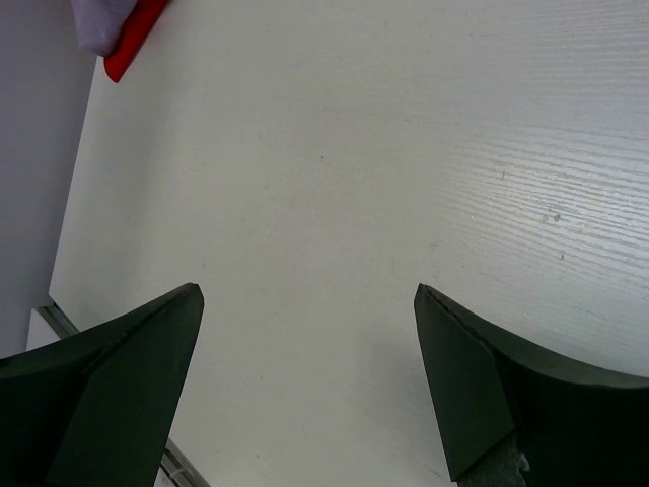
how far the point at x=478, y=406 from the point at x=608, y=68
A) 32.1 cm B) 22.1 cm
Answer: B
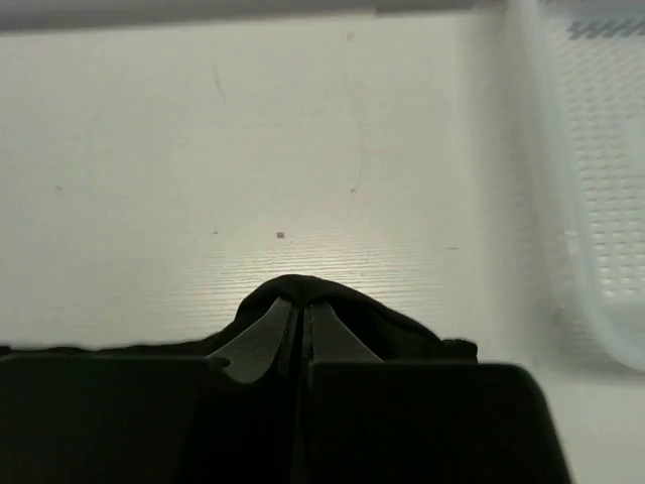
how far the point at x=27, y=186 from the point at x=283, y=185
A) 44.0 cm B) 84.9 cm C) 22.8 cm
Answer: C
